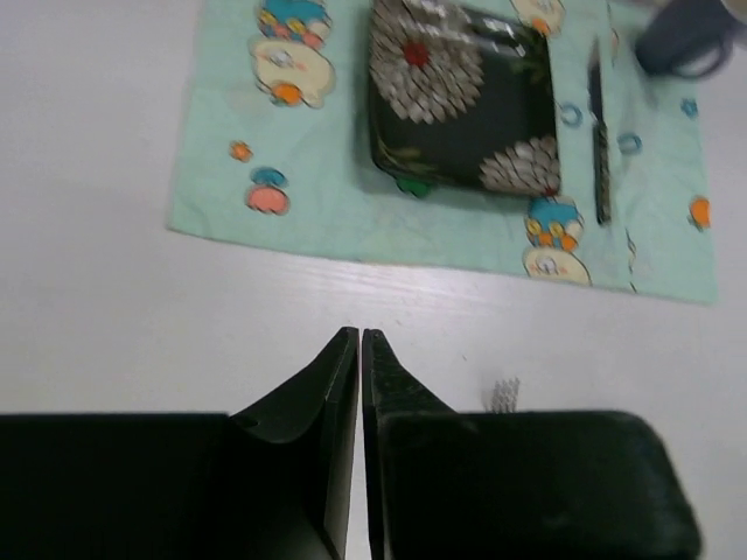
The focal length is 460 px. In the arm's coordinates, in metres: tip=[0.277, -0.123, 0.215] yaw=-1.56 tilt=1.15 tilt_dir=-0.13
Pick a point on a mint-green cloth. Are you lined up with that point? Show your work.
Mint-green cloth: at (309, 172)
Spot straight below the gripper: (284, 371)
Offset right in the picture ≈ 0.013 m
Offset up in the picture ≈ 0.164 m
Picture right, in the arm's axes = (cos(yaw), sin(yaw)) = (cos(-1.56), sin(-1.56)) = (0.011, -1.000)
Picture up, in the arm's axes = (-sin(yaw), cos(yaw)) = (1.000, 0.011)
Move = offset right × picture right + offset up × picture up = 0.013 × (0.011, -1.000) + 0.164 × (1.000, 0.011) = (0.164, -0.011) m
New position = tip + move = (0.277, -0.123) + (0.164, -0.011) = (0.441, -0.134) m
Distance to move = √(0.164² + (-0.011)²) = 0.164 m
Lined up (within 0.02 m)? 0.164 ≥ 0.02, so no
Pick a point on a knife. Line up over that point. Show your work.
Knife: at (602, 197)
Spot straight below the gripper: (284, 371)
Offset right in the picture ≈ 0.312 m
Offset up in the picture ≈ 0.178 m
Picture right, in the arm's axes = (cos(yaw), sin(yaw)) = (cos(-1.56), sin(-1.56)) = (0.011, -1.000)
Picture up, in the arm's axes = (-sin(yaw), cos(yaw)) = (1.000, 0.011)
Move = offset right × picture right + offset up × picture up = 0.312 × (0.011, -1.000) + 0.178 × (1.000, 0.011) = (0.181, -0.310) m
New position = tip + move = (0.277, -0.123) + (0.181, -0.310) = (0.458, -0.433) m
Distance to move = √(0.181² + (-0.310)²) = 0.359 m
Lined up already (within 0.02 m)? 0.359 ≥ 0.02, so no
